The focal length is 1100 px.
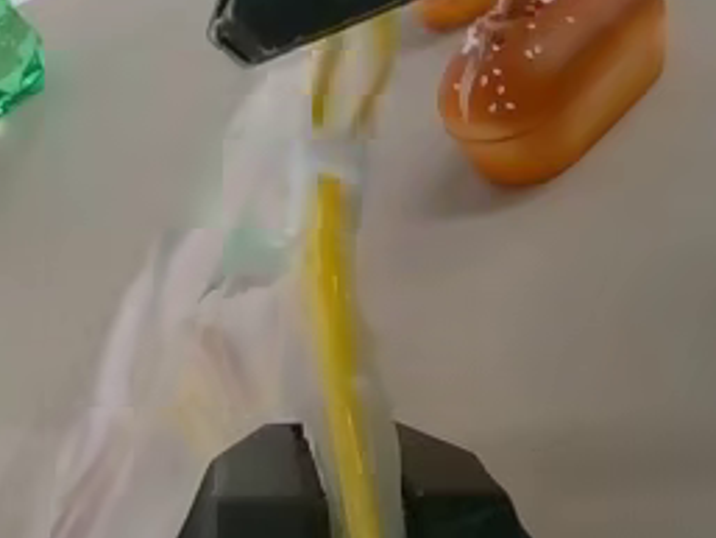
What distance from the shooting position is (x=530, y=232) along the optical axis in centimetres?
29.0

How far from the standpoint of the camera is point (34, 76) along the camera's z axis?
627mm

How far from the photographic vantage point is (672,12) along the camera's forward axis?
349 millimetres

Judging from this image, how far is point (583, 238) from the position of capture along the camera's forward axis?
0.909 ft

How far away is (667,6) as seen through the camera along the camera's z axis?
1.056 ft

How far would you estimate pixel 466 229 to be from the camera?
30.4 centimetres

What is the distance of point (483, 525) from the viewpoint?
7.2cm

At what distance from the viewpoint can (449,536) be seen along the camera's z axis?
0.233 ft

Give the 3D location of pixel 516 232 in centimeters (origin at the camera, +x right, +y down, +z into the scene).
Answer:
(4.0, -0.9, 29.3)

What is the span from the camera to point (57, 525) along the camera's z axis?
276 mm
